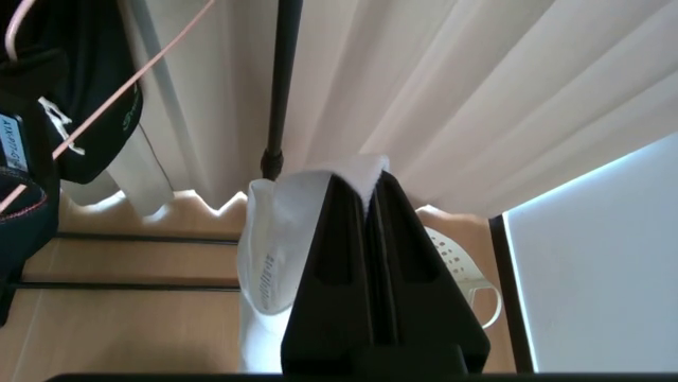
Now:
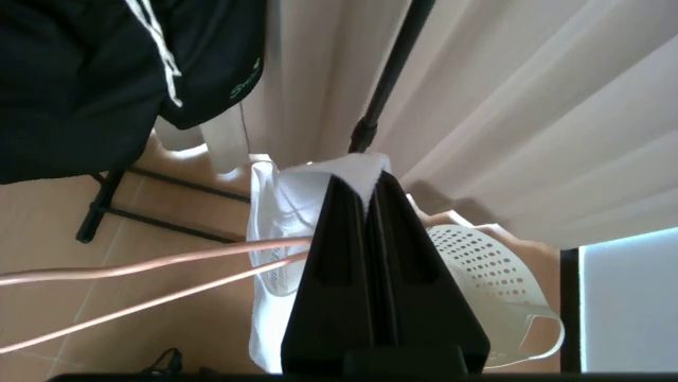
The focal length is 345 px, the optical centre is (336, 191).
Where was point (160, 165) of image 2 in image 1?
[75, 223]
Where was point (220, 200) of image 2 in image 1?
[153, 245]
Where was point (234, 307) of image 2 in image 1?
[188, 355]
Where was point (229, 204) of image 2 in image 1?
[164, 248]
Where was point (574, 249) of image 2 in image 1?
[499, 216]
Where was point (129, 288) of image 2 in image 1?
[62, 365]
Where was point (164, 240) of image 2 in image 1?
[95, 304]
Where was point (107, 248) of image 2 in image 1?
[26, 330]
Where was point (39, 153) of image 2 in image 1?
out of view
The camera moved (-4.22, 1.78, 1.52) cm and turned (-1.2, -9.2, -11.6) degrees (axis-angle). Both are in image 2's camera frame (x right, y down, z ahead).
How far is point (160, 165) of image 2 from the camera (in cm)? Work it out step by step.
Same point in image 1: (75, 223)
Lens distortion: small
Without the rotation = (75, 223) rotated by (1.2, 9.2, 11.6) degrees = (153, 170)
Disparity in x = 153 - 160 = -7 px, too small to triangulate
Estimated depth ≈ 131.6 cm
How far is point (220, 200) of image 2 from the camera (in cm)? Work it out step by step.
Same point in image 1: (153, 245)
Lens distortion: small
Without the rotation = (153, 245) rotated by (1.2, 9.2, 11.6) degrees = (213, 204)
Disparity in x = 213 - 220 = -7 px, too small to triangulate
Estimated depth ≈ 131.3 cm
